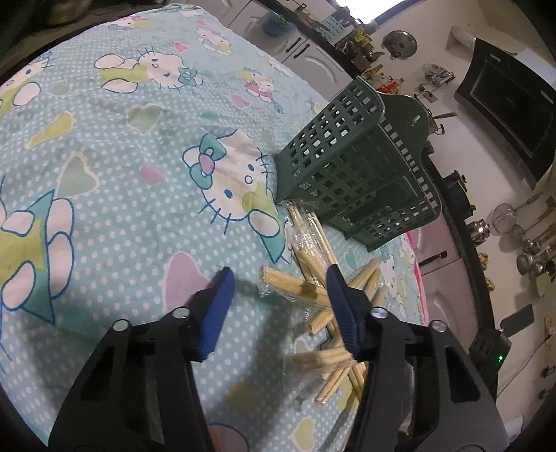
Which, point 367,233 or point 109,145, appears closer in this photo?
point 109,145

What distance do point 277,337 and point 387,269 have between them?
0.24 meters

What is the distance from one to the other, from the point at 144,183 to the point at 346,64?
1413 mm

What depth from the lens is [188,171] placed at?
13.2 cm

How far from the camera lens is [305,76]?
1.09 meters

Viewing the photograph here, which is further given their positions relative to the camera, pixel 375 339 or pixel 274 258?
pixel 274 258

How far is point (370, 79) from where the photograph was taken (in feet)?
4.53

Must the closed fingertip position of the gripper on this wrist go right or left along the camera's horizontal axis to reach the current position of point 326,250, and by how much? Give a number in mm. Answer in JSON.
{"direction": "right", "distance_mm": 45}

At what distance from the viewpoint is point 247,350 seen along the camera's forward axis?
0.346 ft

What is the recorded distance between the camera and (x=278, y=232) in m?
0.17

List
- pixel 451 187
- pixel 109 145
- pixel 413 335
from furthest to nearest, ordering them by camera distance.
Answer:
pixel 451 187, pixel 109 145, pixel 413 335

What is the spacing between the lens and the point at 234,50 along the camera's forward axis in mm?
307

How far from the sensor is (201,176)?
0.14 metres

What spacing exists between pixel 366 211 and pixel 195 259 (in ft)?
0.58

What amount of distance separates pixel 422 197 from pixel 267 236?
0.16m

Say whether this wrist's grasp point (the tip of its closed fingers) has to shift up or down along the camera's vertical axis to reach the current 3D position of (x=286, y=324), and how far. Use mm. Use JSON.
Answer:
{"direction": "down", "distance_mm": 34}

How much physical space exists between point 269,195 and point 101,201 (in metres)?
0.13

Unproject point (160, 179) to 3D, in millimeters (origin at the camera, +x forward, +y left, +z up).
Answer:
(115, 71, 25)

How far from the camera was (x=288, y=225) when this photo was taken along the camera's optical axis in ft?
0.59

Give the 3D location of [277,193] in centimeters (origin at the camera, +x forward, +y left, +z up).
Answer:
(18.9, 0.0, 2.5)

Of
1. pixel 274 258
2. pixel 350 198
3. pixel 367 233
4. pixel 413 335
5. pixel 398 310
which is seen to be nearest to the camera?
pixel 413 335

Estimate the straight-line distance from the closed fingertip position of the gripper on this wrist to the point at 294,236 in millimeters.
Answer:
55

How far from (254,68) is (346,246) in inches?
13.30

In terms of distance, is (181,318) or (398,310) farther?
(398,310)

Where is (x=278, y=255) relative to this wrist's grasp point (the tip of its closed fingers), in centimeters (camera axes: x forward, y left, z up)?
(2.4, -0.1, 1.0)

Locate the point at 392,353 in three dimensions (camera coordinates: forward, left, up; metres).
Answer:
(0.053, -0.038, -0.043)

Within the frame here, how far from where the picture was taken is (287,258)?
0.16m
